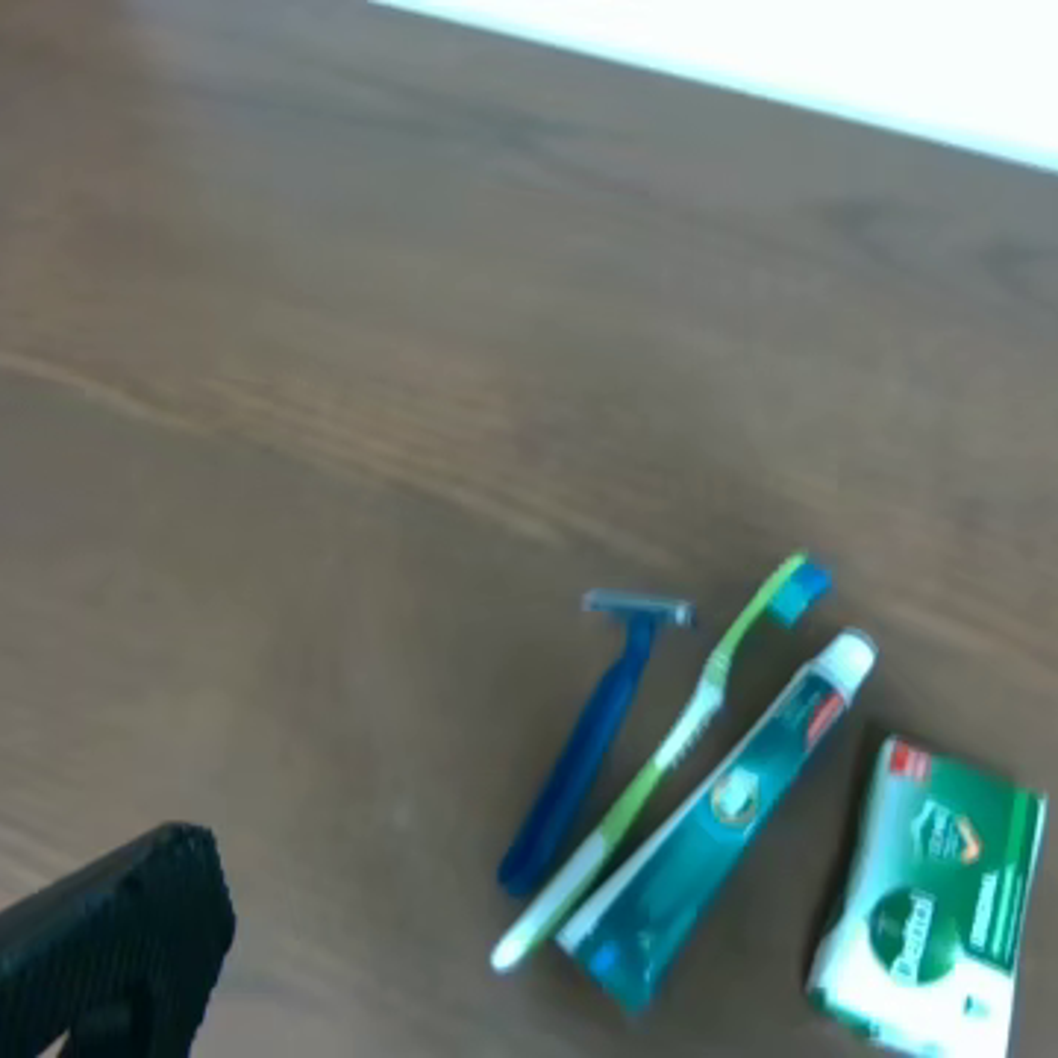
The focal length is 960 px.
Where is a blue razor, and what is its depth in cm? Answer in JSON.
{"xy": [645, 612], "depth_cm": 36.6}
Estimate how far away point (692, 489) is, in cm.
40.4
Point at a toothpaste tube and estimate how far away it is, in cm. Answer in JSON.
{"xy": [627, 930], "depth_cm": 29.5}
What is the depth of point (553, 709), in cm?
34.4
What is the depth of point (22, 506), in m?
0.372
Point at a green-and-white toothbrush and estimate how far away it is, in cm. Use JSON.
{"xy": [797, 586], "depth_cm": 37.0}
